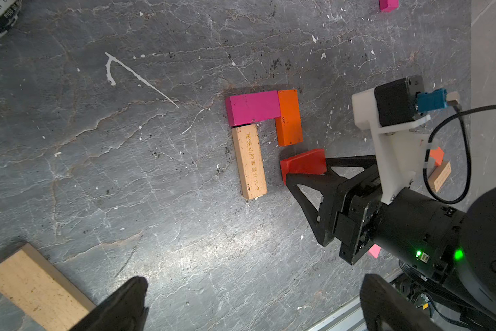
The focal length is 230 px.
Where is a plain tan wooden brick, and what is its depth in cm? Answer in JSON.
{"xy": [29, 281], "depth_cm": 16.3}
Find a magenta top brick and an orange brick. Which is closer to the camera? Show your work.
Magenta top brick: pixel (252, 108), depth ≈ 24.4 cm
Orange brick: pixel (288, 123), depth ≈ 26.9 cm
Depths: 24.4 < 26.9
Answer: magenta top brick
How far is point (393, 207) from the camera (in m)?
0.19
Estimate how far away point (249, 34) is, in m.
0.26
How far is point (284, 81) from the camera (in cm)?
28.1
